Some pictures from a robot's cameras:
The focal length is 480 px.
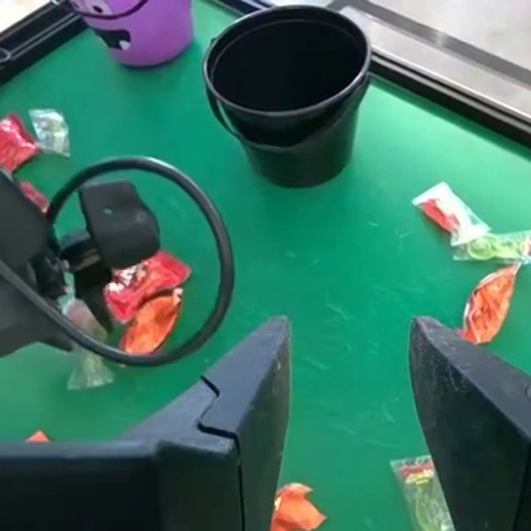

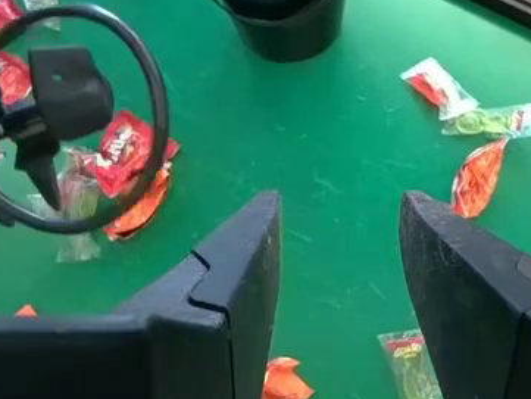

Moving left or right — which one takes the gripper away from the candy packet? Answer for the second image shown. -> left
